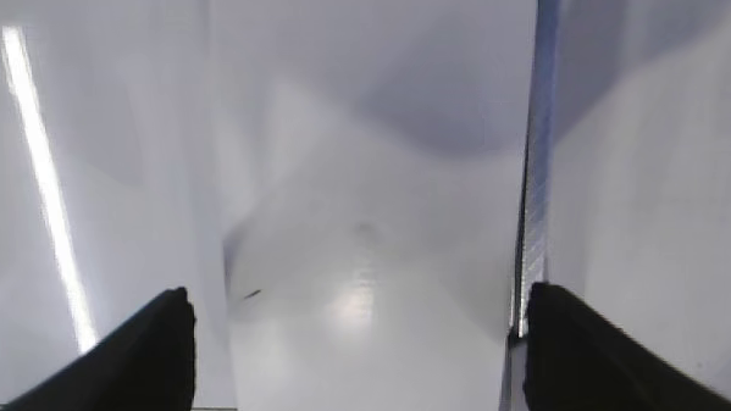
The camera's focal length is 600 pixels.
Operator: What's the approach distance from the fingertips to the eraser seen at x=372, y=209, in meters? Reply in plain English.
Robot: Along the gripper's pointing direction, the eraser seen at x=372, y=209 lies ahead of the fingertips by 0.010 m.
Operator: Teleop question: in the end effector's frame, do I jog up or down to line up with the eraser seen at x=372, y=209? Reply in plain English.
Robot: In the end effector's frame, the vertical direction toward the eraser seen at x=372, y=209 is up.
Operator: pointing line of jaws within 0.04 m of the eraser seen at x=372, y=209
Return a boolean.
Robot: true
